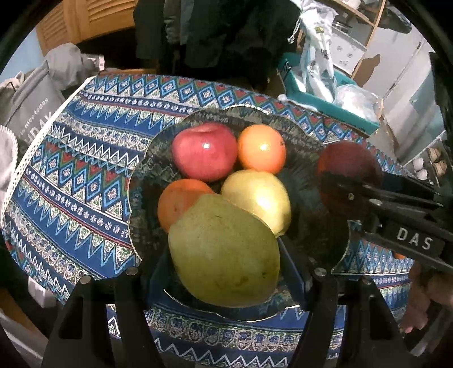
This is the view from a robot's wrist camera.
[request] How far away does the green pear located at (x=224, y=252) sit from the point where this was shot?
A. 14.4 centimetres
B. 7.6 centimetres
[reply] B
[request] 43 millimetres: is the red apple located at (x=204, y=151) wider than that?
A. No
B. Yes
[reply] B
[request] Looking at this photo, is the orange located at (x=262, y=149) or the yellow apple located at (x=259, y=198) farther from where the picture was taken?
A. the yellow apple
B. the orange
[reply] B
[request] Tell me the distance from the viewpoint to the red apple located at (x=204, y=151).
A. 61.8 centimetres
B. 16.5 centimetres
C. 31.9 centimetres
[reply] B
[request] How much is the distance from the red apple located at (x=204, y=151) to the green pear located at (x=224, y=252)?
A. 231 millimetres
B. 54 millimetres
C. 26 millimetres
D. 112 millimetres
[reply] D
